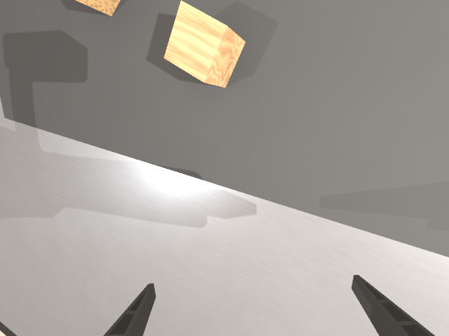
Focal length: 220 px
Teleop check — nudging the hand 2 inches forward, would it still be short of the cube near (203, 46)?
Yes
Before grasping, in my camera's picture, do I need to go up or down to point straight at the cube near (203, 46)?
up
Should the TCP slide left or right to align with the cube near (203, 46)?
left
